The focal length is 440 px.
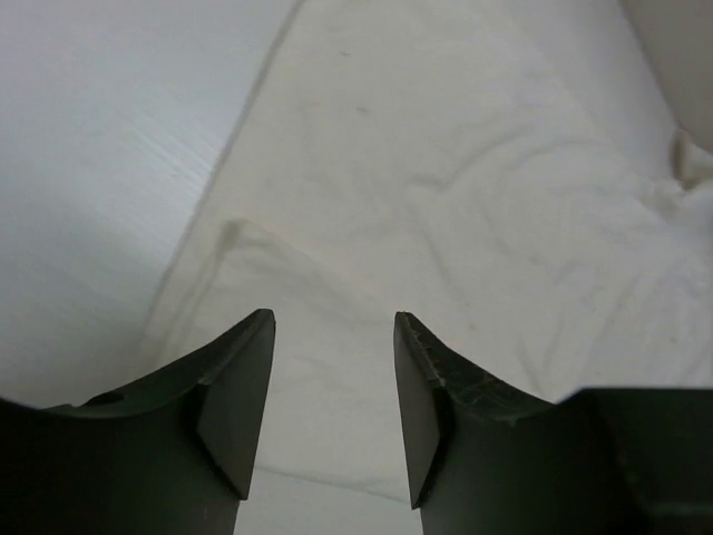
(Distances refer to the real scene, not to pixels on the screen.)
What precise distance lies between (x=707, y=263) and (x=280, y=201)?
0.617 meters

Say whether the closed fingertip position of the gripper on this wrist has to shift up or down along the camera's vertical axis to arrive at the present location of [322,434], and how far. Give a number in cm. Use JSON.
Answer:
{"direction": "down", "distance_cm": 8.2}

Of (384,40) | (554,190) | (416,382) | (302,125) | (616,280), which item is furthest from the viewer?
(616,280)

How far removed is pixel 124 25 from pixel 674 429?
24.9cm

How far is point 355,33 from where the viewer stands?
27.3 cm

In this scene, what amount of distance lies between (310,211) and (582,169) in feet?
0.970

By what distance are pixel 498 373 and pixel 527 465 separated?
1.086 feet

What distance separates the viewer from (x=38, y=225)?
187 mm

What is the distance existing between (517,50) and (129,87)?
30.2 cm

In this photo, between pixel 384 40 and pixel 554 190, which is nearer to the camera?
pixel 384 40

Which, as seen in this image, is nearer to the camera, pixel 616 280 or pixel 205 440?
pixel 205 440

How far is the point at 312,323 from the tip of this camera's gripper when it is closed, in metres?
0.114

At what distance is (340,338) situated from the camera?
0.272 metres

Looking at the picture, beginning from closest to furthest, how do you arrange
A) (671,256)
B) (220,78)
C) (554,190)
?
(220,78)
(554,190)
(671,256)

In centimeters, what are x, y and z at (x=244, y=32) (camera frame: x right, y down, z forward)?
(-5.6, -12.9, 23.4)

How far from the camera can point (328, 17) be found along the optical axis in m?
0.262

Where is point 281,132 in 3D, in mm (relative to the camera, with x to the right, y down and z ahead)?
(-38, -79, 247)

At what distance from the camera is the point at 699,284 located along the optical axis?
565mm

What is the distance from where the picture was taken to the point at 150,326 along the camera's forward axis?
21.2 cm

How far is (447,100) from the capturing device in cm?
31.6

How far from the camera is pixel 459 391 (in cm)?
7.8

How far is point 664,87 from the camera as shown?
492 millimetres

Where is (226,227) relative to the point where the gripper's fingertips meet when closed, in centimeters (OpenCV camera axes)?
(-5.9, -4.0, 8.2)

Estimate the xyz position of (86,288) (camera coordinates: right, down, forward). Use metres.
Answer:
(-0.119, 0.007, 0.197)

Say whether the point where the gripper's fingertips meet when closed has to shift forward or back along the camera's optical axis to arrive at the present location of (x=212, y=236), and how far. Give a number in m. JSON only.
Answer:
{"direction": "forward", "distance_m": 0.078}

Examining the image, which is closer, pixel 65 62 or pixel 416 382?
pixel 416 382
